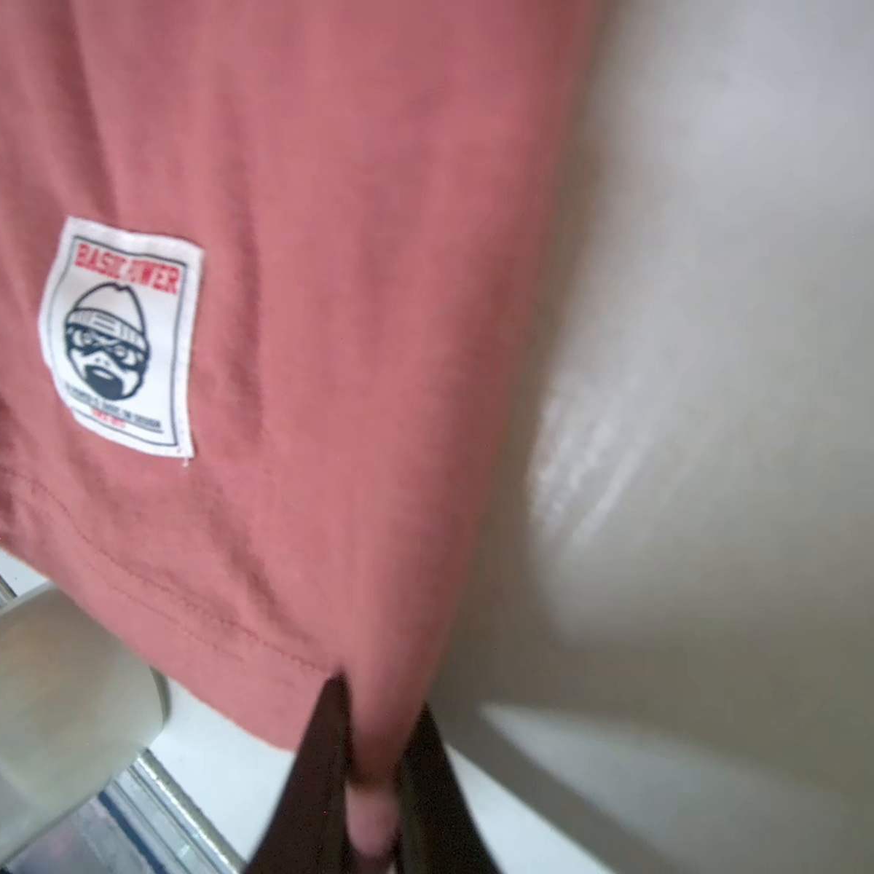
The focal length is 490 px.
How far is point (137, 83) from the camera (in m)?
0.075
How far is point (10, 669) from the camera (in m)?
0.140
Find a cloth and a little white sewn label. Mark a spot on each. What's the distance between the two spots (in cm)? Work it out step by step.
Cloth: at (333, 140), depth ≈ 5.8 cm
Little white sewn label: at (125, 280), depth ≈ 9.0 cm
Offset in the image plane ≈ 4.1 cm
Depth offset = 9.0 - 5.8 = 3.2 cm
Total distance = √(offset in the image plane² + depth offset²) = √(4.1² + 3.2²) = 5.2 cm
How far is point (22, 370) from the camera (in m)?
0.122
